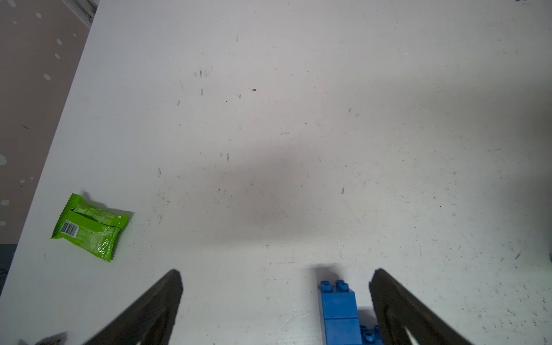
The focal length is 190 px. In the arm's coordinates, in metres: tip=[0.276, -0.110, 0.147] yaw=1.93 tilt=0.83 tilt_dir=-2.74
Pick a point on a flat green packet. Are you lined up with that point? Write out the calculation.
Flat green packet: at (90, 227)
Going straight down, the gripper lands at: (281, 260)
Offset right in the image ≈ -0.234 m
Offset up in the image ≈ 0.036 m
Image right, in the arm's axes = (cos(yaw), sin(yaw)) = (cos(1.93), sin(1.93)) = (-0.352, 0.936)
Image up, in the arm's axes = (-sin(yaw), cos(yaw)) = (-0.936, -0.352)
Move = offset right × image right + offset up × image up = -0.234 × (-0.352, 0.936) + 0.036 × (-0.936, -0.352) = (0.049, -0.232) m
Goal = tip + move = (0.276, -0.110) + (0.049, -0.232) = (0.325, -0.342) m
Length of the move = √(0.049² + (-0.232)²) = 0.237 m
Lined up (within 0.02 m)? 0.237 ≥ 0.02, so no
